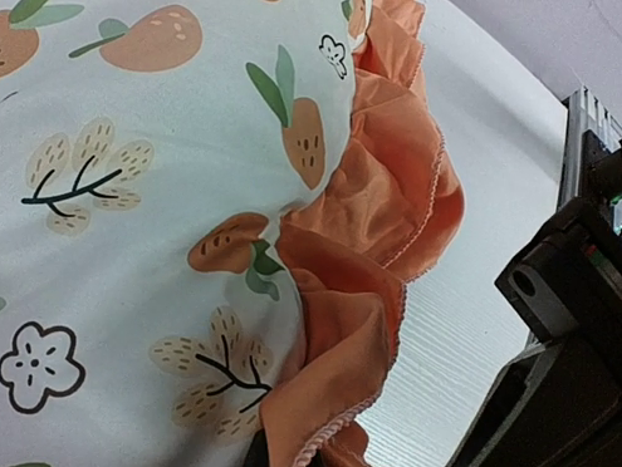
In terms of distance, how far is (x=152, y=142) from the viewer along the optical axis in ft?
0.419

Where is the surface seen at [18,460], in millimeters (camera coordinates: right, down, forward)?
(-67, 53, 73)

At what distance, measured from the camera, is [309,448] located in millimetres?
77

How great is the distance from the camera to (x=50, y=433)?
0.078m

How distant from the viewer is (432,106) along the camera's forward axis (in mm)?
449

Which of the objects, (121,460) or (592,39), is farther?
(592,39)

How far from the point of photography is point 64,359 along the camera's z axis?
0.285ft

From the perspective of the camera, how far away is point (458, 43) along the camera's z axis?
1.712ft

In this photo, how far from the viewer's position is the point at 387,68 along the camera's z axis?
0.884 ft

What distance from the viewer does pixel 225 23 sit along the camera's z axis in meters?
0.151

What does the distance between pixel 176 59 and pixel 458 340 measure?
12.71 inches

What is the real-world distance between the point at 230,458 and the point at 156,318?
0.040 meters

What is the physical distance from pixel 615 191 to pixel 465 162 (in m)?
0.245

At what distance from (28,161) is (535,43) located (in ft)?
2.296

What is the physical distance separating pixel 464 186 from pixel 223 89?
0.339 m

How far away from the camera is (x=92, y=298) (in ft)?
0.317

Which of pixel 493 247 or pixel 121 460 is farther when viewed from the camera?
pixel 493 247

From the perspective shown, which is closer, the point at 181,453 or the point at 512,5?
the point at 181,453

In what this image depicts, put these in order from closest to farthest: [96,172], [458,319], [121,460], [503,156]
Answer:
[121,460], [96,172], [458,319], [503,156]

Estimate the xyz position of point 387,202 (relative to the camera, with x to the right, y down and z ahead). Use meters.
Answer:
(0.042, -0.017, 0.231)

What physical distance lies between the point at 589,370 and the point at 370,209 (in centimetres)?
15.3

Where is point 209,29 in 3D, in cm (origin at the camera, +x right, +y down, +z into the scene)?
(-3.8, -7.7, 14.6)

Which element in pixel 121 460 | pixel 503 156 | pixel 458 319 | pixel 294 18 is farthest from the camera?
pixel 503 156
